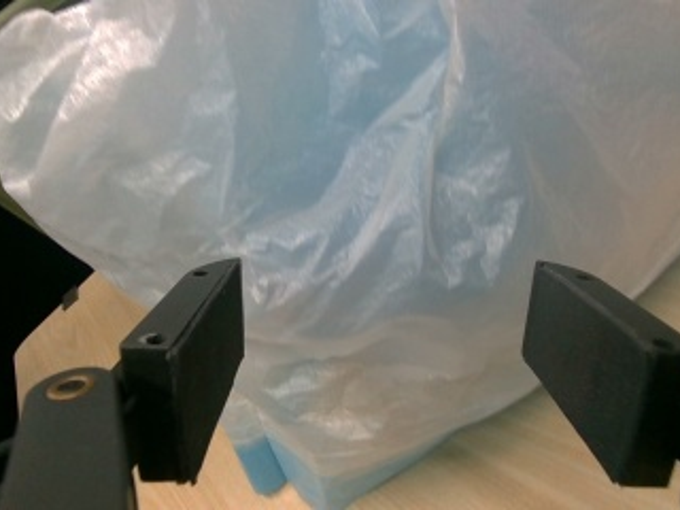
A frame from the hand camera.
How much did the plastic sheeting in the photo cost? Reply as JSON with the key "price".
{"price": "can't tell from the photo"}
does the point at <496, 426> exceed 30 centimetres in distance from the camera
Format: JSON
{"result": false}
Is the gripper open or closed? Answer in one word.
Open
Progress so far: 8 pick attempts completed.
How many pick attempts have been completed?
8 pick attempts have been completed.
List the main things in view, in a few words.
Translucent plastic, something blue, black gripper jaws, wood-look surface
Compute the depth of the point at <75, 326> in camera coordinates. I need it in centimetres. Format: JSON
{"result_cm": 48.4}
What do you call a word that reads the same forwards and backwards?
A palindrome
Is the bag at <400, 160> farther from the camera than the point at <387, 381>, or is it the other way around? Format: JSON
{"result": "point at <387, 381>"}
